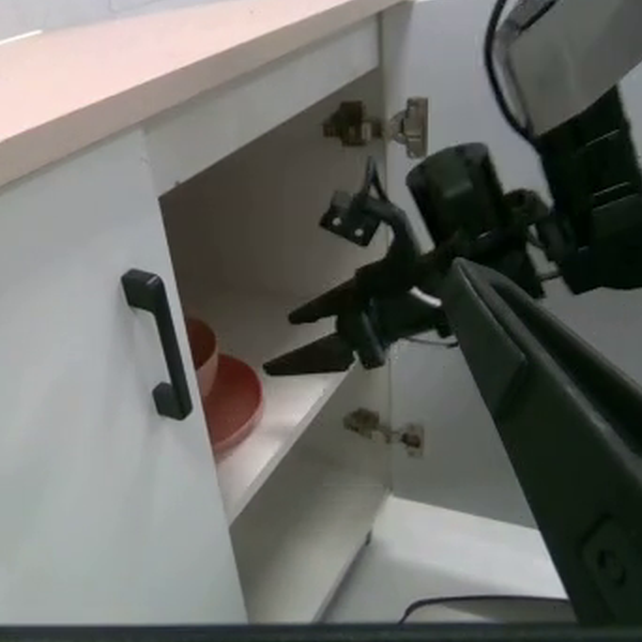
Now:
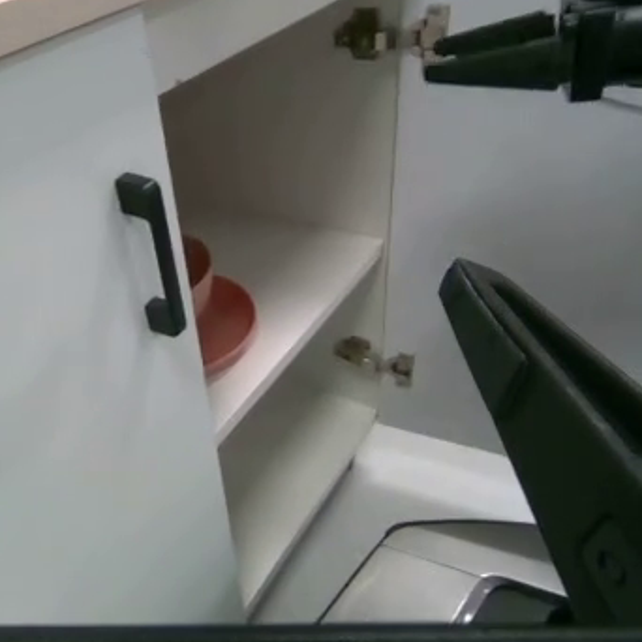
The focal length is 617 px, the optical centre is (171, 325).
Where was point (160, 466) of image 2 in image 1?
[172, 547]
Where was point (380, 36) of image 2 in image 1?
[365, 126]
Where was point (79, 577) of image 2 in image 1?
out of view
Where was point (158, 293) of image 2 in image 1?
[164, 379]
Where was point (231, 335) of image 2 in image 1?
[238, 413]
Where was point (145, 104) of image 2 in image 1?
[147, 206]
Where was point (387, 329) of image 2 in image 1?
[394, 399]
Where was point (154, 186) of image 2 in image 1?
[158, 281]
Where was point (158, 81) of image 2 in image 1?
[157, 185]
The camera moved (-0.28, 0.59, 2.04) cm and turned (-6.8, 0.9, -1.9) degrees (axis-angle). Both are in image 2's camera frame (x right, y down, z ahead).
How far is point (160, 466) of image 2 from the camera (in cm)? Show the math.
Match in image 1: (172, 547)
Lens distortion: small
Corrected for the turn = (172, 547) rotated by (6.8, -0.9, 1.9) degrees = (157, 467)
Parallax in x = 157 - 160 = -3 px, too small to triangulate
Estimated depth ≈ 41.1 cm
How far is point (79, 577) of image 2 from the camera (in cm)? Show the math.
Match in image 1: out of view, so can't triangulate
Estimated depth ≈ 36.9 cm
